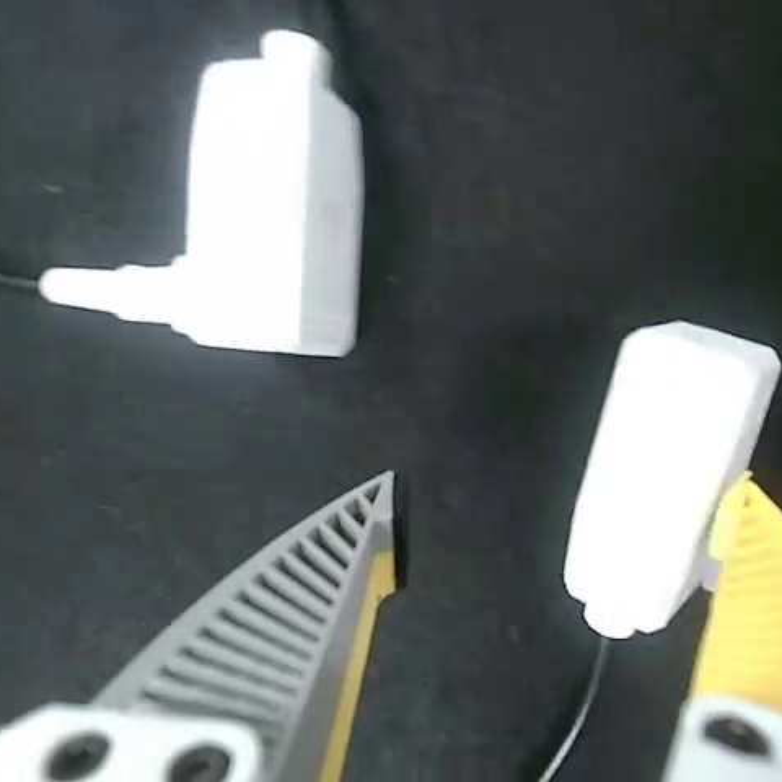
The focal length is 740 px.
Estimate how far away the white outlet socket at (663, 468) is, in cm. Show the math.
Actual size ≈ 5.9 cm
Edge pixels: (607, 638), (710, 330)
Size in pixels = √((710 - 607)² + (638 - 330)²) = 325 px
Depth = focal length · actual size / size in pixels = 740 · 5.9 / 325 = 13.4 cm
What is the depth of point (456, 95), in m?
0.147
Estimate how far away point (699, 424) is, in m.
0.125
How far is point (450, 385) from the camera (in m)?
0.151
